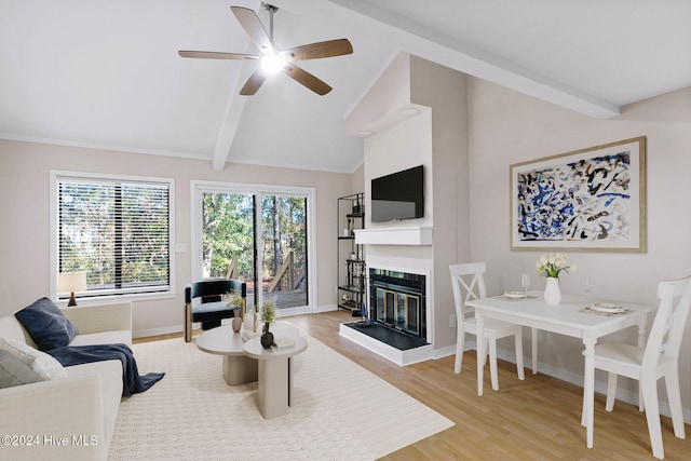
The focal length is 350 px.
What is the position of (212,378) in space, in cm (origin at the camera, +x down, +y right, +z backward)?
(134, -120, -314)

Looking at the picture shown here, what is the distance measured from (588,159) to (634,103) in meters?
0.48

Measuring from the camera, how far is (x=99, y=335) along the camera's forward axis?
3.04 meters

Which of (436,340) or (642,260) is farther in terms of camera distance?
(436,340)

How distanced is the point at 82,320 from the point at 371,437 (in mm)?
2790

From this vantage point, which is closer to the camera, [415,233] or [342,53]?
[342,53]

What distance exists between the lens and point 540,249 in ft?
10.7

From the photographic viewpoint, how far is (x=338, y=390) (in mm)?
2885

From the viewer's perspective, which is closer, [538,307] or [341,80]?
[538,307]

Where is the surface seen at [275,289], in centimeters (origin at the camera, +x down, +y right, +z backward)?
(95, -112, -558)

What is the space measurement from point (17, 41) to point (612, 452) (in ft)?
16.8

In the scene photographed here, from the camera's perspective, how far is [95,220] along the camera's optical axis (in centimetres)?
430

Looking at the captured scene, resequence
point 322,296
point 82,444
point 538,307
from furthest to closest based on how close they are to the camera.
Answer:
1. point 322,296
2. point 538,307
3. point 82,444

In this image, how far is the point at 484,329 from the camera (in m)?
2.88

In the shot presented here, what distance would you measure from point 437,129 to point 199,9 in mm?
2435

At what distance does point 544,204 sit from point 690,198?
996 mm

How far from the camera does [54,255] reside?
402 centimetres

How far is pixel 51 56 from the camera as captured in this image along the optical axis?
9.89 feet

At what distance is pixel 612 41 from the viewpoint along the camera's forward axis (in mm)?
1823

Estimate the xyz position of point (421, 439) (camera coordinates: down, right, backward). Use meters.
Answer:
(1.32, 0.48, -2.18)

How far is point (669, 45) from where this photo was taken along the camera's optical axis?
6.05ft

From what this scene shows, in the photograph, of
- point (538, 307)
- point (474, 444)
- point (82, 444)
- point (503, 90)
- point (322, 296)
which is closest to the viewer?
point (82, 444)

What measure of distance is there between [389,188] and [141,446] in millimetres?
3276
